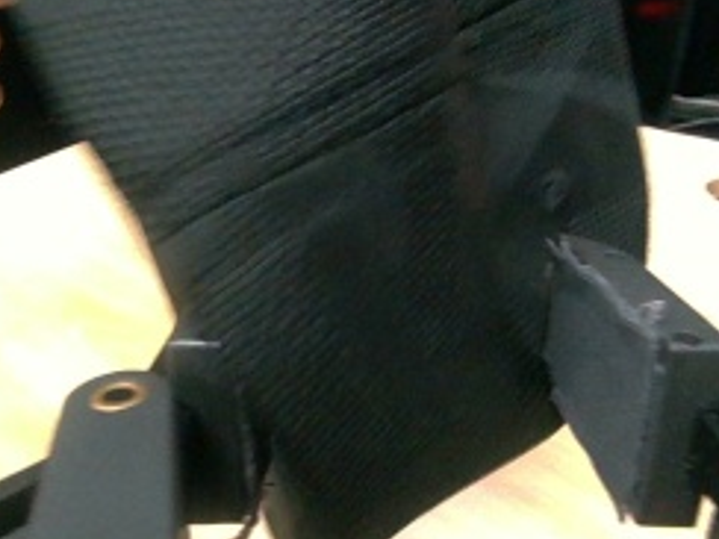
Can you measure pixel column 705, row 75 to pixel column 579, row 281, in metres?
2.30 m
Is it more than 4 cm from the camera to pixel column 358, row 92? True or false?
true
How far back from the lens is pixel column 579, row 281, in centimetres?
9 cm
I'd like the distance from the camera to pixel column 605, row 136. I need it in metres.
0.13 m
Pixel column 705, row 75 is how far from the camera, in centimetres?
203 cm
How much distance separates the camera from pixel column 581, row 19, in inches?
5 in
